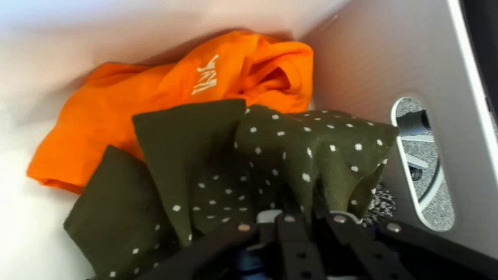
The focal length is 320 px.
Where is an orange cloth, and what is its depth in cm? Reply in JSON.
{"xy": [175, 92], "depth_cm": 23.5}
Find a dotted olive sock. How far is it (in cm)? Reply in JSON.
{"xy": [218, 168], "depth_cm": 17.9}
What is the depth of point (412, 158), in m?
1.070
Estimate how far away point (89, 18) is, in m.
0.186
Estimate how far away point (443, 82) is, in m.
0.202
